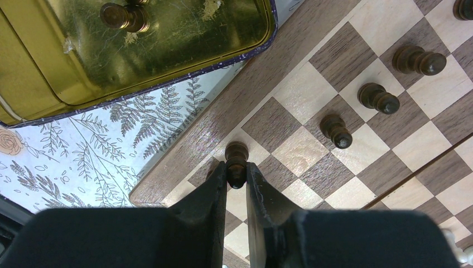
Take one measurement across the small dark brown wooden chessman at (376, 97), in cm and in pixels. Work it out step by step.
True size ≈ 2.6 cm
Edge pixels: (359, 89), (398, 108)
Size in pixels = √((398 - 359)² + (108 - 89)²) = 43 px
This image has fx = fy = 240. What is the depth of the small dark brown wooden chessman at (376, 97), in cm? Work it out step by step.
Distance from the camera = focal length × true size / size in pixels = 240 × 2.6 / 43 = 14.5 cm
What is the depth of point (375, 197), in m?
0.187
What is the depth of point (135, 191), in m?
0.194
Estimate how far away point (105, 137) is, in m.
0.202
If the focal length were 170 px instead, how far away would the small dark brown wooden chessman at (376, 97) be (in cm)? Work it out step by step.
Distance from the camera = focal length × true size / size in pixels = 170 × 2.6 / 43 = 10.3 cm
